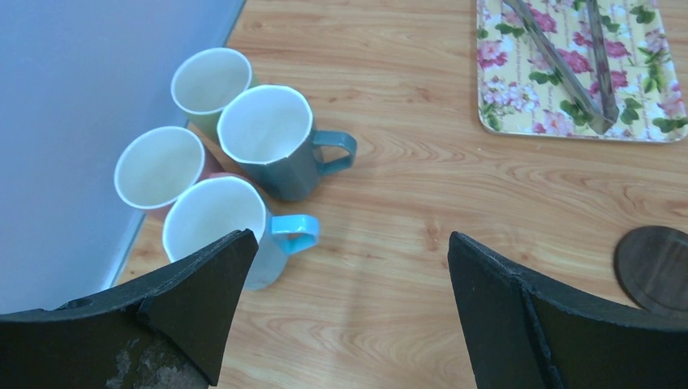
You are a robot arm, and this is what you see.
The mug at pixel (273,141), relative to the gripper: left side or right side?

Left, I think.

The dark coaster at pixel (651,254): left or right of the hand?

Looks like right.

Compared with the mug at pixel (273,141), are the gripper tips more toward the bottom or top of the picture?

The gripper tips are nearer the bottom of the picture than the mug at pixel (273,141).

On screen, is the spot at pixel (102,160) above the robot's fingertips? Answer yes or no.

Yes.

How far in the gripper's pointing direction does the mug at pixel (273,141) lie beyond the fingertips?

7.6 inches in the pointing direction.

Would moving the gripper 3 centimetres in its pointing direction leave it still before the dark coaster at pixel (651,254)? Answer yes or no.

Yes

